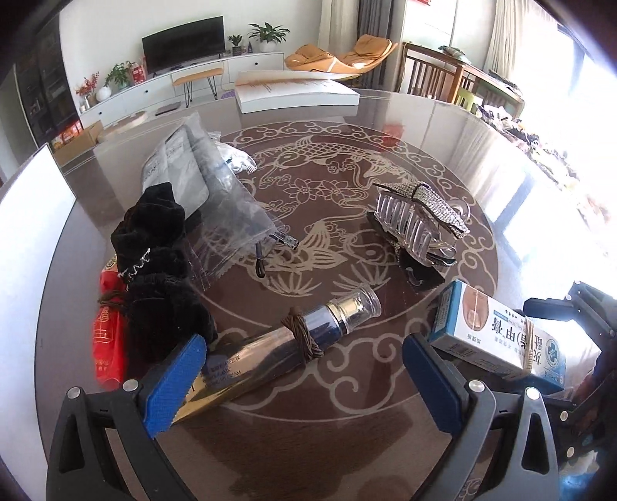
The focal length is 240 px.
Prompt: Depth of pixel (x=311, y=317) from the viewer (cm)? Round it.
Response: 11 cm

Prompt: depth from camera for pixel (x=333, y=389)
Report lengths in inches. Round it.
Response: 5 in

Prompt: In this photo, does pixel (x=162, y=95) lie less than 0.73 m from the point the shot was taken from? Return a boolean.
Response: false

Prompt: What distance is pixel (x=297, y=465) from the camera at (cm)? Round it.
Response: 9 cm

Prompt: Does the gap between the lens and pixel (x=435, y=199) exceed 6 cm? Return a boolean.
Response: true

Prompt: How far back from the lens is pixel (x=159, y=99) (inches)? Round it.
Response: 67 in

